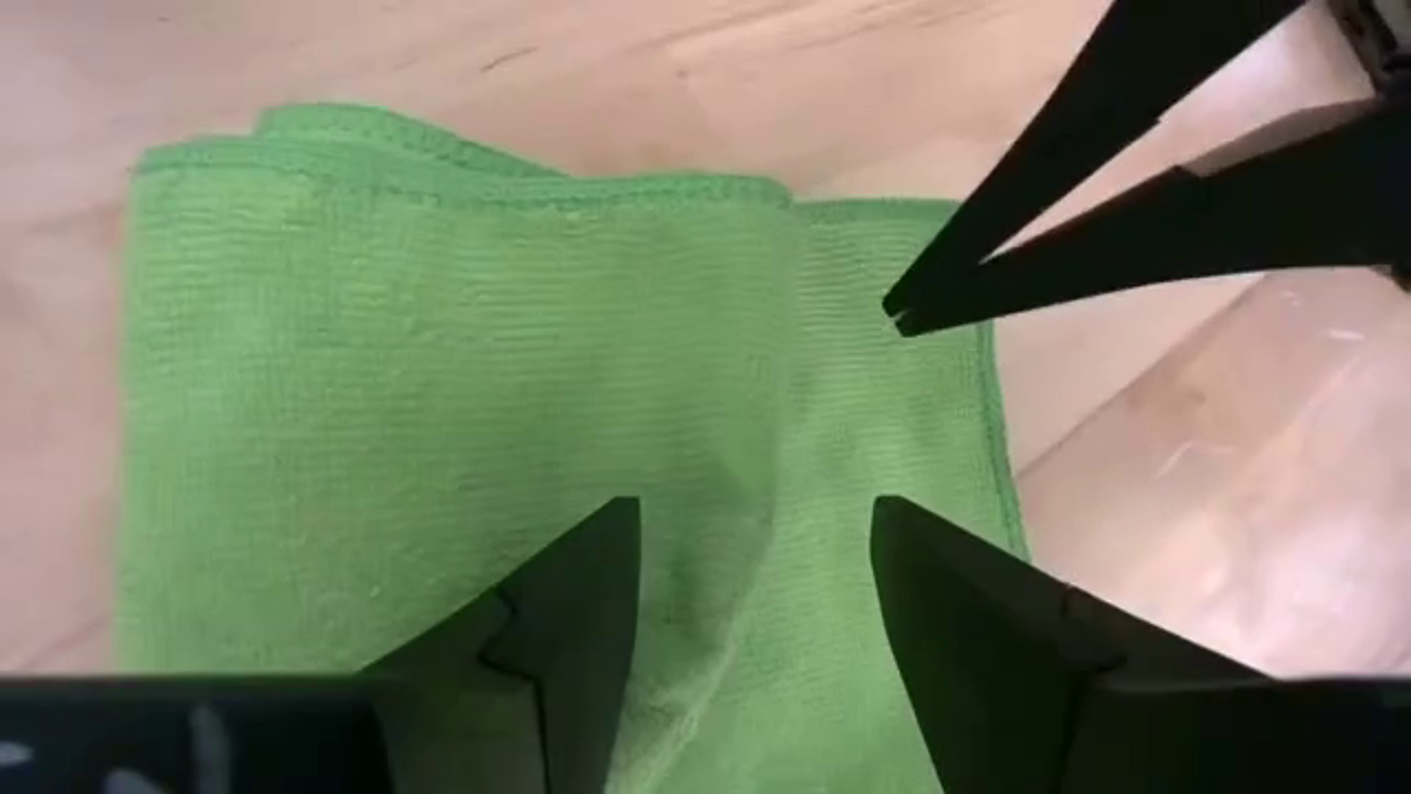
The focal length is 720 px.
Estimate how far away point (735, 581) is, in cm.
14.7
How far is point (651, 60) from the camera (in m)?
0.170
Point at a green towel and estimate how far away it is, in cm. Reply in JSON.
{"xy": [457, 342], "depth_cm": 12.6}
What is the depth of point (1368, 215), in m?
0.090
